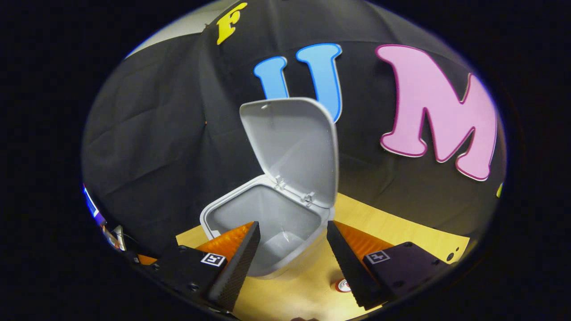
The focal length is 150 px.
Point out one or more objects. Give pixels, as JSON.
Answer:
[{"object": "pop can", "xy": [342, 285]}]

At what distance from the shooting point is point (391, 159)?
0.298 metres

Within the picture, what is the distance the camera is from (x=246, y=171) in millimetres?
927

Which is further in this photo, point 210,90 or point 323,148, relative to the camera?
point 210,90

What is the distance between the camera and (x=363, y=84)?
0.777 ft

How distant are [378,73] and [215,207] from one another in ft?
1.549

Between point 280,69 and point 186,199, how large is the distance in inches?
36.38

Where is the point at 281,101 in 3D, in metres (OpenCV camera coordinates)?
(-0.007, -0.097, 0.179)

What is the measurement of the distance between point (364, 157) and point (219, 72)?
804 mm

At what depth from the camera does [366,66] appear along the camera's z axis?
201 millimetres

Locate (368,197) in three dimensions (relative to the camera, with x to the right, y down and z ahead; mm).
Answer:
(293, 137, 443)

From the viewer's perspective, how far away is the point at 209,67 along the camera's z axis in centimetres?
52.3

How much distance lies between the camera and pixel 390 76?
0.179 m

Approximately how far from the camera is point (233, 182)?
95.3 cm

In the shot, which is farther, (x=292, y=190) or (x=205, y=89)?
(x=205, y=89)

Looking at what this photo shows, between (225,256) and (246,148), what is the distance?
0.812m

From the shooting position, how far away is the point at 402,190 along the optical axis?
1.021ft

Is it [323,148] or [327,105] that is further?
[327,105]
